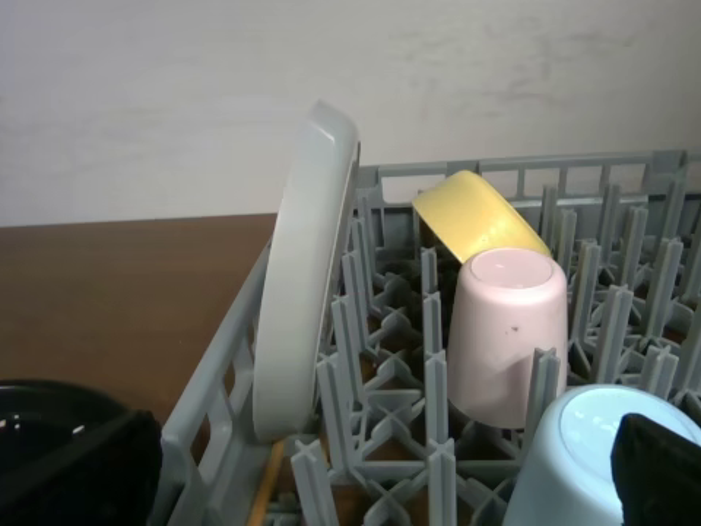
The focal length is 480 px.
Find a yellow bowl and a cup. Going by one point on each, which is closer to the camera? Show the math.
Yellow bowl: pixel (473, 221), depth ≈ 30.7 cm
Cup: pixel (510, 300), depth ≈ 24.6 cm
Compare the depths: 24.6 < 30.7
Closer: cup
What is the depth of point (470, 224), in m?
0.307
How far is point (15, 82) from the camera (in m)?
0.576
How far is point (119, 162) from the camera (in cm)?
61.8
